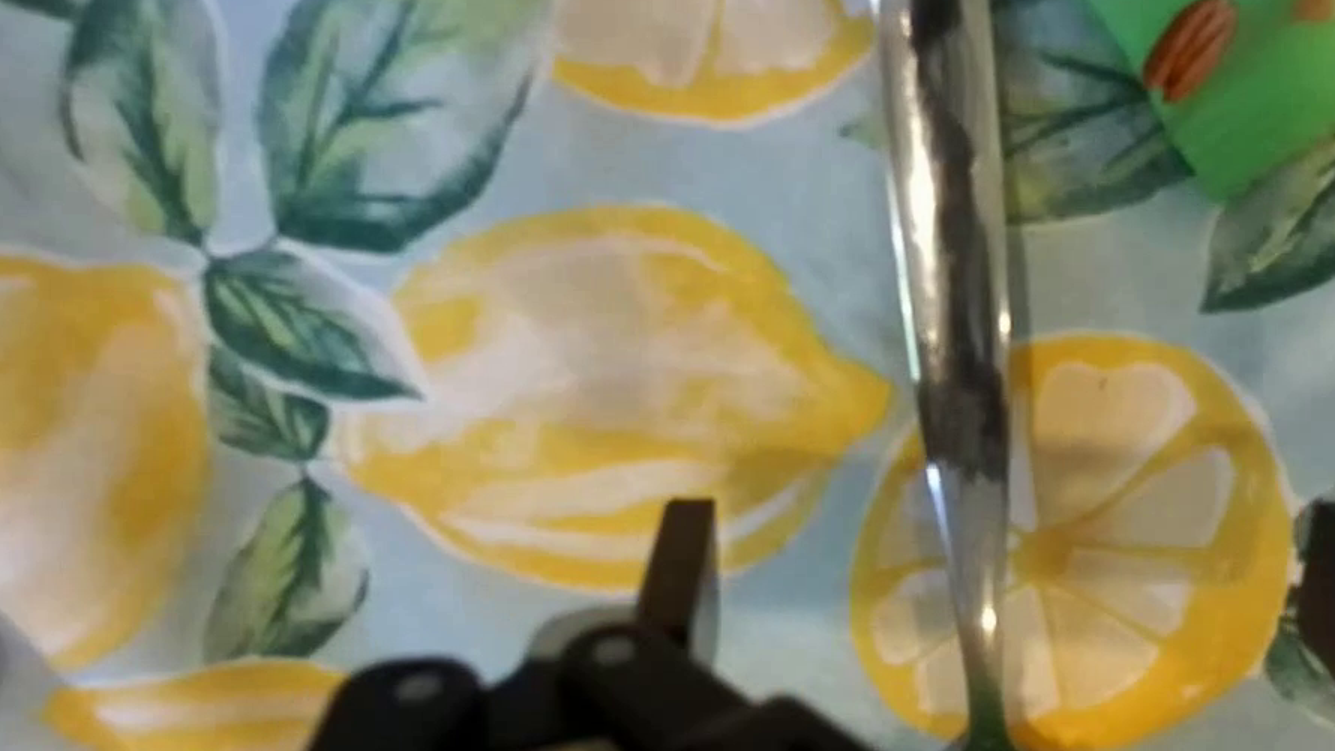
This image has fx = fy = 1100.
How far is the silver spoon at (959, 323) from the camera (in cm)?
17.1
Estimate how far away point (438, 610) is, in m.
0.19
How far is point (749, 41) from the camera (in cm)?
15.6
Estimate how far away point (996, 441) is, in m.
0.17
